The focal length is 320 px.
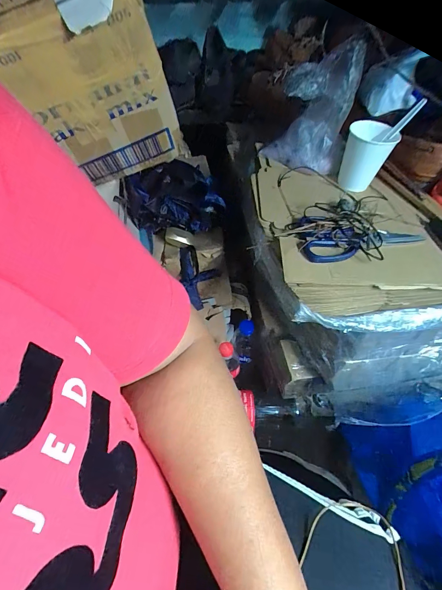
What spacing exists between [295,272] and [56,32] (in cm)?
35.2

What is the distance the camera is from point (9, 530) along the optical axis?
0.361 ft

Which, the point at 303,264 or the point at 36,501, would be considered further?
the point at 303,264

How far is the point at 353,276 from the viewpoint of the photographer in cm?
41.4

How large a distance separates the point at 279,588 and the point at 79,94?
46.3 cm

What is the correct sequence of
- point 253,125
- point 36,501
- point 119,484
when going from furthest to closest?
point 253,125 > point 119,484 > point 36,501

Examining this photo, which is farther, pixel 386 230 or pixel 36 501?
pixel 386 230

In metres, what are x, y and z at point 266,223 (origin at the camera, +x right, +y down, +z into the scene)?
(0.067, -0.106, 0.467)

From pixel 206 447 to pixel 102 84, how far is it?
375 mm

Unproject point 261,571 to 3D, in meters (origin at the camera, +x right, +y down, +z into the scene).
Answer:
(0.024, 0.168, 0.193)

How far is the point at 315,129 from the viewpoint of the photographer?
0.506 m

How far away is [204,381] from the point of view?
0.761ft

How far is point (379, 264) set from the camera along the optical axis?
41.7 cm

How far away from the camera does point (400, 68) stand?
502 mm

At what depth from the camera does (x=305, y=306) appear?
41.0 centimetres

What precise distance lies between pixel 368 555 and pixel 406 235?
0.390 m

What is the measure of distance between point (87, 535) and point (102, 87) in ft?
1.306

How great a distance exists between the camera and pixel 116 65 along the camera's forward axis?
33.6 centimetres

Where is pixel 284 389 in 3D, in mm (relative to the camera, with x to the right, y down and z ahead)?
(129, 191, 644)

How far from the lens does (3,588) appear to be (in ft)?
0.351

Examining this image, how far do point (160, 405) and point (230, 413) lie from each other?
0.172 ft

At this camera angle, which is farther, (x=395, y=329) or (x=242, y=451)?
(x=395, y=329)

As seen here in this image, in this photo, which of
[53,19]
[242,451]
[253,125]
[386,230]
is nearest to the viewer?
[242,451]
